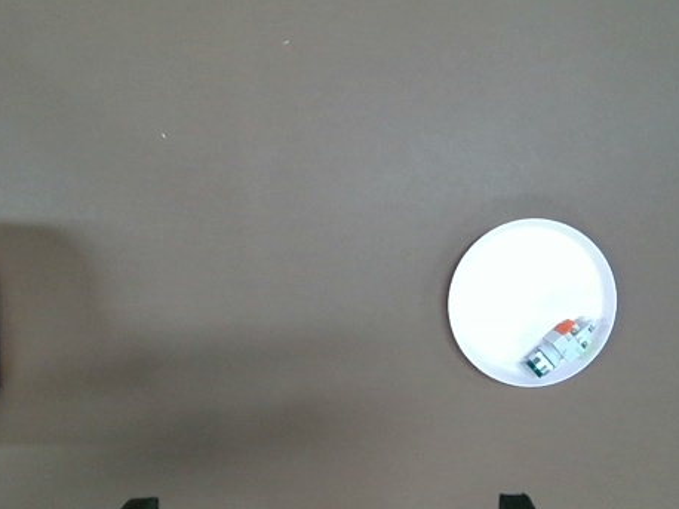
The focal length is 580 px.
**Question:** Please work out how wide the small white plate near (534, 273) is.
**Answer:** 18.5 cm, roughly.

